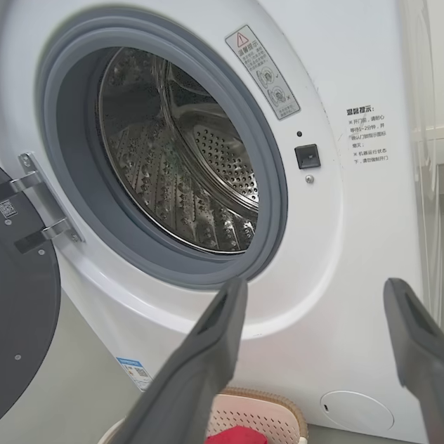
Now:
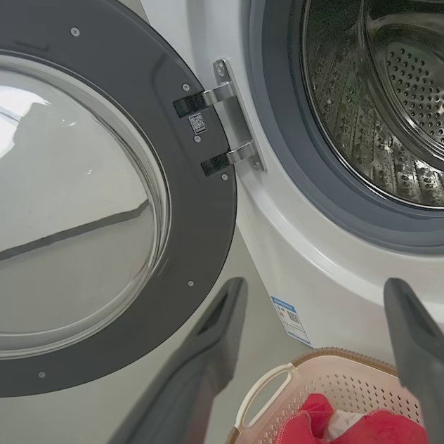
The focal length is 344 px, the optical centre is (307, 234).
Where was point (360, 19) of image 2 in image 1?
[163, 107]
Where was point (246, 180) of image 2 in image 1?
[66, 251]
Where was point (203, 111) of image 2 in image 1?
[11, 197]
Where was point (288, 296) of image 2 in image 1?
[132, 352]
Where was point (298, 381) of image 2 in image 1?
hidden
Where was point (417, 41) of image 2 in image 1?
[215, 123]
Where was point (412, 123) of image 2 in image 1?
[226, 186]
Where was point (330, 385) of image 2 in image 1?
hidden
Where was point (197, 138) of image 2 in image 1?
[7, 222]
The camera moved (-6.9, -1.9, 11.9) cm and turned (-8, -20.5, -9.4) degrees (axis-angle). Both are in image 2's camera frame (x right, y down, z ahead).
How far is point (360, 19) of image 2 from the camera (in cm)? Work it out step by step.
In image 1: (163, 107)
Lens distortion: too large to triangulate
Depth ~ 53.8 cm
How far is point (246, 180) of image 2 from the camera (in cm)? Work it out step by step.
In image 1: (66, 251)
Lens distortion: too large to triangulate
Depth ~ 46.5 cm
